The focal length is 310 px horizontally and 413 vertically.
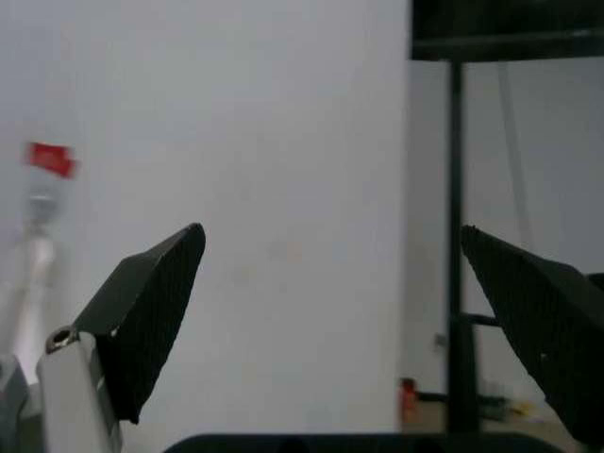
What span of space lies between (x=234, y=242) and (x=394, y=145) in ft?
0.908

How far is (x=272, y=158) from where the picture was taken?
46.0 cm

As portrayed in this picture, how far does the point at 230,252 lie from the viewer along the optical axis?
435 millimetres

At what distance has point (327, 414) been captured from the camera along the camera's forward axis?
1.411ft

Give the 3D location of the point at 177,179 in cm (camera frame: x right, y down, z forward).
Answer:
(-17.2, -5.3, 43.4)

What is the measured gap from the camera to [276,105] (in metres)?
0.471

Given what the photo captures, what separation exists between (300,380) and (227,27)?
411mm

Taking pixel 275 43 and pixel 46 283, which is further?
pixel 275 43

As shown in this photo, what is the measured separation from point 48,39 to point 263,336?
1.428 ft

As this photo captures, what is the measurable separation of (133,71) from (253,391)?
1.255 feet

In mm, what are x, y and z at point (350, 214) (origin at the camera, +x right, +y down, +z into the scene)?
(79, -17, 469)

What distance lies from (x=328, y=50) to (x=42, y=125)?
0.421m

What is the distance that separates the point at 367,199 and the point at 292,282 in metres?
0.152

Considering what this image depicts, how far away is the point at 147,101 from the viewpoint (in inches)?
17.30

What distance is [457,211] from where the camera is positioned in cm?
86.7

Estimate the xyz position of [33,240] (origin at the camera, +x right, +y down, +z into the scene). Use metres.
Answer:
(-0.338, 0.011, 0.386)

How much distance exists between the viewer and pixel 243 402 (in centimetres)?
41.5

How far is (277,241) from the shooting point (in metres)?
0.447

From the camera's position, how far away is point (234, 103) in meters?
0.460
